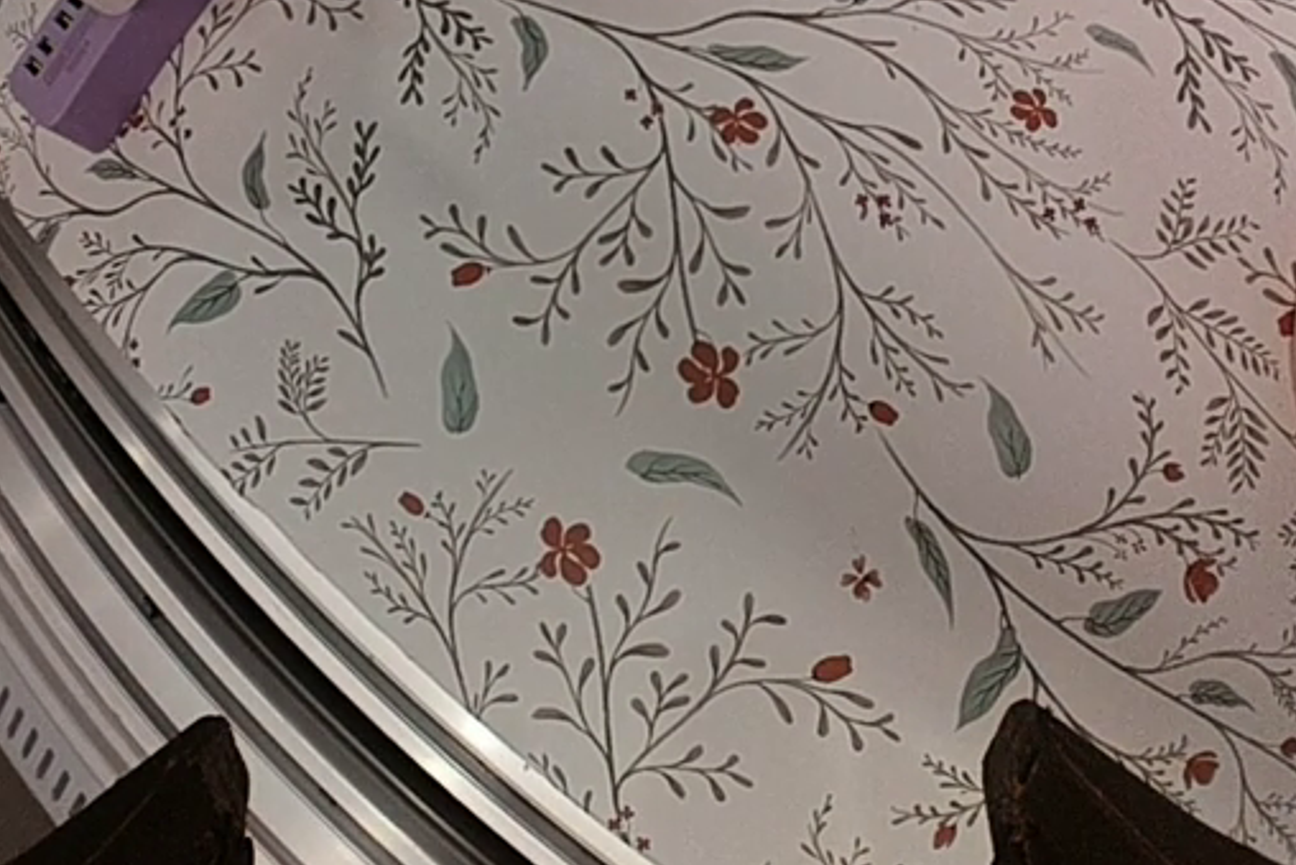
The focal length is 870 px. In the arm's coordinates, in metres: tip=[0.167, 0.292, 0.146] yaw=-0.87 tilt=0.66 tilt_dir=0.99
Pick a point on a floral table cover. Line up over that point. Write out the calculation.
Floral table cover: pixel (718, 220)
Going straight down, the gripper lands at: (725, 614)
Offset right in the image ≈ 0.003 m
Offset up in the image ≈ 0.109 m
Image right, in the arm's axes = (cos(yaw), sin(yaw)) = (cos(-0.87), sin(-0.87)) = (0.645, -0.764)
Image up, in the arm's axes = (-sin(yaw), cos(yaw)) = (0.764, 0.645)
Move = offset right * image right + offset up * image up = 0.003 * (0.645, -0.764) + 0.109 * (0.764, 0.645) = (0.085, 0.068) m
New position = tip + move = (0.167, 0.292) + (0.085, 0.068) = (0.252, 0.360) m
Length of the move = sqrt(0.085^2 + 0.068^2) = 0.109 m
Lined up before moving (within 0.02 m)? 0.109 >= 0.02, so no
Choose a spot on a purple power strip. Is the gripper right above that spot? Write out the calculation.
Purple power strip: pixel (82, 75)
Going straight down, the gripper lands at: (725, 614)
Offset right in the image ≈ -0.220 m
Offset up in the image ≈ 0.183 m
Image right, in the arm's axes = (cos(yaw), sin(yaw)) = (cos(-0.87), sin(-0.87)) = (0.645, -0.764)
Image up, in the arm's axes = (-sin(yaw), cos(yaw)) = (0.764, 0.645)
Move = offset right * image right + offset up * image up = -0.220 * (0.645, -0.764) + 0.183 * (0.764, 0.645) = (-0.002, 0.286) m
New position = tip + move = (0.167, 0.292) + (-0.002, 0.286) = (0.165, 0.578) m
Length of the move = sqrt((-0.002)^2 + 0.286^2) = 0.286 m
Lined up (within 0.02 m)? 0.286 >= 0.02, so no
